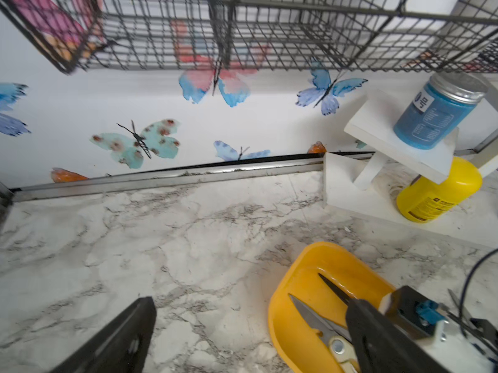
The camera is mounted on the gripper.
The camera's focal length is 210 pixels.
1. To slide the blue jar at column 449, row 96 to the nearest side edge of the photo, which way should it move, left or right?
Right
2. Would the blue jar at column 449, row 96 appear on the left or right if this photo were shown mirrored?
Left
